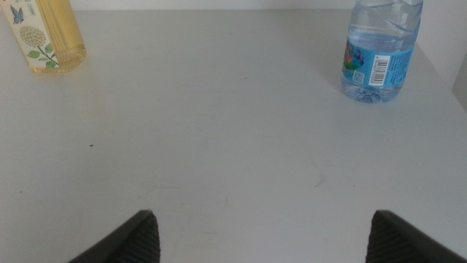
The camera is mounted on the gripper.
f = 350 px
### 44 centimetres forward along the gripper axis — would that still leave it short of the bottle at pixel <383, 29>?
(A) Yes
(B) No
(B) No

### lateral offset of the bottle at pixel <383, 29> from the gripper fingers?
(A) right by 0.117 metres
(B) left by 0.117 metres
(A) right by 0.117 metres

